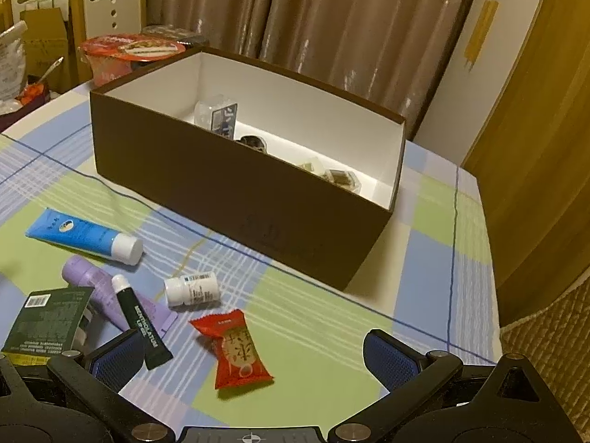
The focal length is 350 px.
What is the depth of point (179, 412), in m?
0.24
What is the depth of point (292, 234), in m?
0.33
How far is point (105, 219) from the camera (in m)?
0.36
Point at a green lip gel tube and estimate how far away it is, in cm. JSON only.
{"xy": [157, 354], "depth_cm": 26.8}
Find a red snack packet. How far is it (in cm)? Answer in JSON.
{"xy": [240, 366], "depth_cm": 25.9}
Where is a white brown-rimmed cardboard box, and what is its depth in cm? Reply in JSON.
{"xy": [320, 228], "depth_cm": 31.3}
